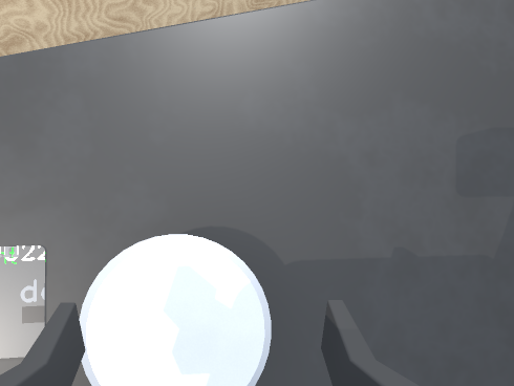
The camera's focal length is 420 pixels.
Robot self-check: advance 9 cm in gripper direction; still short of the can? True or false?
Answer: False
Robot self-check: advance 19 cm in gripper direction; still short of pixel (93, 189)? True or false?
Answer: False
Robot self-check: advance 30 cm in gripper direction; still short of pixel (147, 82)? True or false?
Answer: False
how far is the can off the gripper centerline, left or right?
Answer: Left 1.4 cm
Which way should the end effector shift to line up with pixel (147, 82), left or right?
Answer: Left
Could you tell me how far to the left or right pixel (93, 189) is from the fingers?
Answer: Left 6.0 cm
